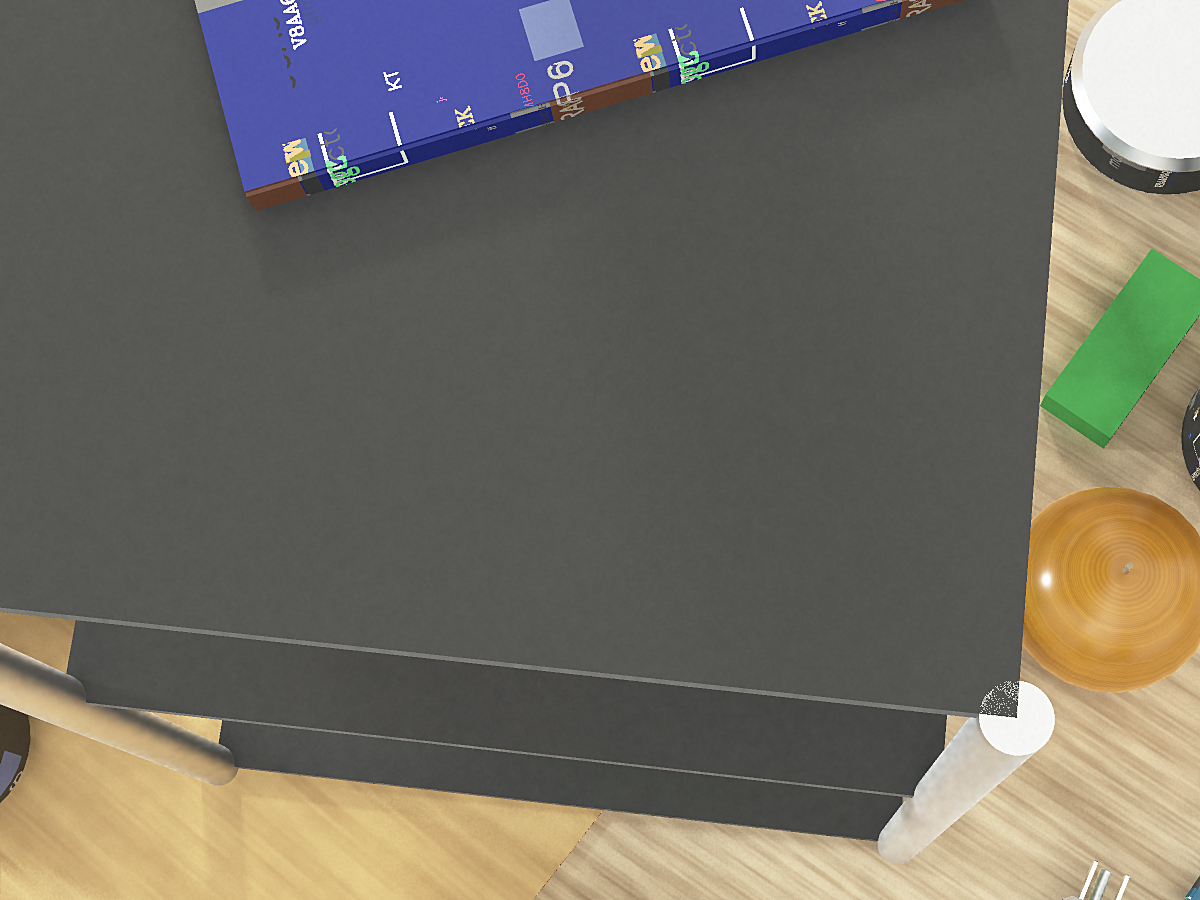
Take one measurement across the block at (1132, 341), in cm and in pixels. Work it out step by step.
Physical size ≈ 8.0 cm
Endpoints: (1071, 426), (1184, 269)
Size in the image = √((1184 - 1071)² + (426 - 269)²) = 193 px
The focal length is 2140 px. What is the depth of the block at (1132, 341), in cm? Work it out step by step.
Distance = focal length × physical size / size in the image = 2140 × 8.0 / 193 = 88.7 cm
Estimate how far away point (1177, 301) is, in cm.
87.2
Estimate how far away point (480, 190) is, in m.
0.493
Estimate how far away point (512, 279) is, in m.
0.487
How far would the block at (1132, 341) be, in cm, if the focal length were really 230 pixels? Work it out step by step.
Distance = focal length × physical size / size in the image = 230 × 8.0 / 193 = 9.5 cm
